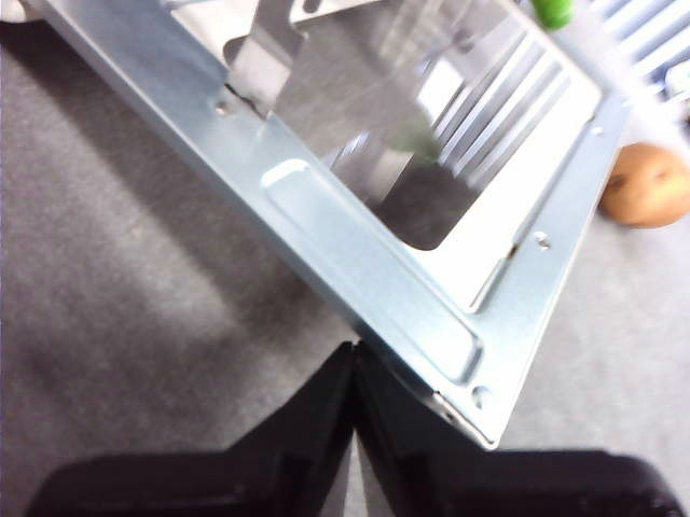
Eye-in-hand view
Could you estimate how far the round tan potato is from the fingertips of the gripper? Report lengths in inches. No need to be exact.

Around 12 inches

